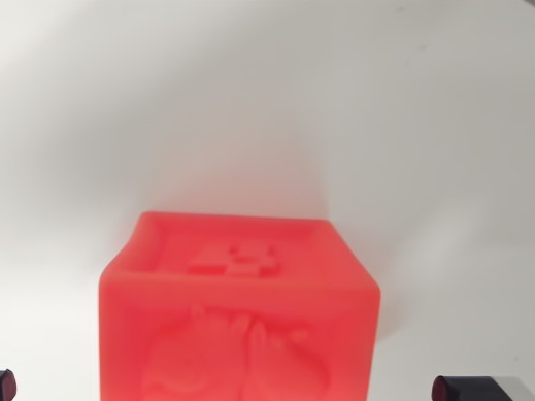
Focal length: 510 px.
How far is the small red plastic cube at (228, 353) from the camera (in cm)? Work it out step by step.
True size ≈ 5.5 cm
Edge pixels: (100, 353), (372, 353)
Apparent size = 372 − 100 = 272 px
Depth = focal length × true size / apparent size = 510 × 5.5 / 272 = 10.3 cm
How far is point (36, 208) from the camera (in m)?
0.14
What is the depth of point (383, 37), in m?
0.13
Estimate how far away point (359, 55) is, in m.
0.13
